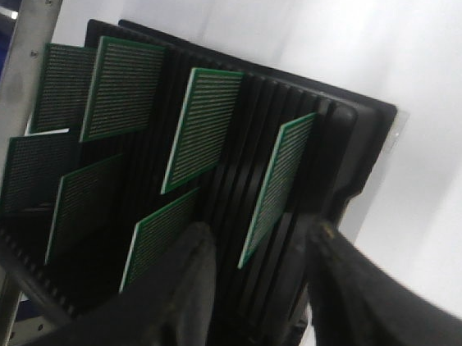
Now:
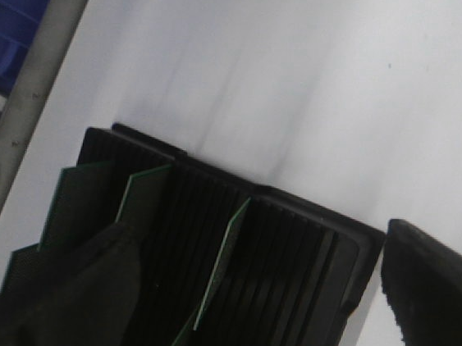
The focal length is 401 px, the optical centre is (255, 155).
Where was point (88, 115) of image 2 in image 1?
[97, 15]
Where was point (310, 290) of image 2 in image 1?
[303, 167]
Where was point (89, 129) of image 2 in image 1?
[91, 21]
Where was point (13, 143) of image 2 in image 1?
[32, 53]
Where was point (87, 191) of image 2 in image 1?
[80, 77]
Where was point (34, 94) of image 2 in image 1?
[47, 0]
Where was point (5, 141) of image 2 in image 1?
[23, 49]
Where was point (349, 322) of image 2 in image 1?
[352, 208]
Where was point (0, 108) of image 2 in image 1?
[15, 15]
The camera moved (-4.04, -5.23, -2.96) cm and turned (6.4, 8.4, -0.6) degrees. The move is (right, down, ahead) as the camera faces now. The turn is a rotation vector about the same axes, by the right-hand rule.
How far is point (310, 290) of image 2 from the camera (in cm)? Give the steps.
Match in image 1: (303, 167)
Lens distortion: small
Without the rotation = (303, 167) rotated by (-6.4, -8.4, 0.6) degrees = (244, 212)
Disparity in y = 212 - 290 = -78 px
Pixels from centre = 212 - 155 = 57 px
Depth = (focal length × move down - pixels from centre × move ahead) / disparity = (401 × (-5.23) - 57 × (-2.96)) / (-78) = (-2097.23 - (-168.72)) / (-78) = -1928.51 / (-78) = 24.7 cm
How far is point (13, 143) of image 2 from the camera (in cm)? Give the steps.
Match in image 1: (32, 53)
Lens distortion: small
Without the rotation = (32, 53) rotated by (-6.4, -8.4, 0.6) degrees = (-45, 89)
Disparity in x = -45 - 13 = -58 px
Pixels from centre = -45 - 255 = -300 px
Depth = (focal length × move right - pixels from centre × move ahead) / disparity = (401 × (-4.04) - (-300) × (-2.96)) / (-58) = (-1620.04 - 888) / (-58) = -2508.04 / (-58) = 43.2 cm
